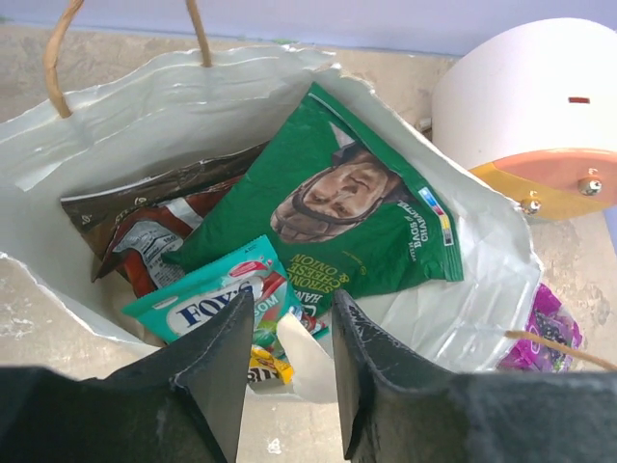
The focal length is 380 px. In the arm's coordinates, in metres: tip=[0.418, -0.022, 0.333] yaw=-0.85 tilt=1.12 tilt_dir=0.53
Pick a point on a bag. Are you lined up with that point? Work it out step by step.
Bag: at (129, 124)
Going straight down, the gripper lands at: (202, 319)
Error right in the picture ≈ -0.074 m
Error up in the picture ≈ 0.102 m
Picture right, in the arm's axes = (cos(yaw), sin(yaw)) = (cos(-0.85), sin(-0.85)) = (0.660, -0.751)
Picture up, in the arm's axes = (-sin(yaw), cos(yaw)) = (0.751, 0.660)
Move = error right * picture right + error up * picture up = -0.074 * (0.660, -0.751) + 0.102 * (0.751, 0.660) = (0.028, 0.123) m
Target = tip + move = (0.418, -0.022) + (0.028, 0.123) = (0.446, 0.101) m
Length of the move = sqrt(0.028^2 + 0.123^2) = 0.126 m
Lined up (within 0.02 m)? 0.126 >= 0.02, so no
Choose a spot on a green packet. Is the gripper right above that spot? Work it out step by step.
Green packet: at (352, 221)
Going straight down, the gripper lands at: (202, 319)
Error right in the picture ≈ 0.098 m
Error up in the picture ≈ 0.079 m
Picture right, in the arm's axes = (cos(yaw), sin(yaw)) = (cos(-0.85), sin(-0.85)) = (0.660, -0.751)
Picture up, in the arm's axes = (-sin(yaw), cos(yaw)) = (0.751, 0.660)
Move = error right * picture right + error up * picture up = 0.098 * (0.660, -0.751) + 0.079 * (0.751, 0.660) = (0.124, -0.021) m
Target = tip + move = (0.418, -0.022) + (0.124, -0.021) = (0.542, -0.043) m
Length of the move = sqrt(0.124^2 + (-0.021)^2) = 0.126 m
Lined up (within 0.02 m)? 0.126 >= 0.02, so no
